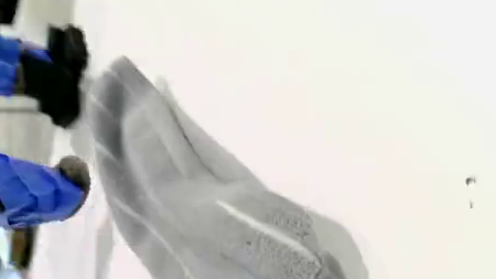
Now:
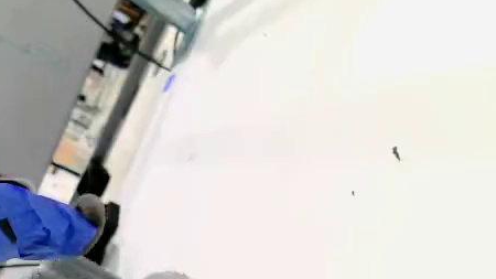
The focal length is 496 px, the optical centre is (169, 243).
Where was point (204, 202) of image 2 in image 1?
[231, 27]
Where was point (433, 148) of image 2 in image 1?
out of view
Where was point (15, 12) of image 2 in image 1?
out of view
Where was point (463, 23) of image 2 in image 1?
out of view
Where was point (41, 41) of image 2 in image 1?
out of view
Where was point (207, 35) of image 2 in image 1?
out of view
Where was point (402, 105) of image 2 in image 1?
out of view
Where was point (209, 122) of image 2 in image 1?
out of view
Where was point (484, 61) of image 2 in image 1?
out of view
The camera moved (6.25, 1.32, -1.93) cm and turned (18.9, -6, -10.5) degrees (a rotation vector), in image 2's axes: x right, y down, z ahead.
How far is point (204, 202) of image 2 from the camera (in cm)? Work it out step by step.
Same point in image 1: (231, 27)
Lens distortion: small
With the camera's turn undone = (231, 27) rotated by (-18.9, 6, 10.5) degrees = (300, 218)
Shift in x = 300 - 204 = 96 px
Pixels from centre = 300 - 169 = 131 px
Depth = (focal length * move right - pixels from centre * move ahead) / shift = (496 * 6.25 - 131 * (-1.93)) / 96 = (3100 - (-252.83)) / 96 = 3352.83 / 96 = 34.9 cm
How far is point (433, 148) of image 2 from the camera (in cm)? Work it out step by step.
Same point in image 1: out of view, so can't triangulate
Estimated depth ≈ 17.0 cm
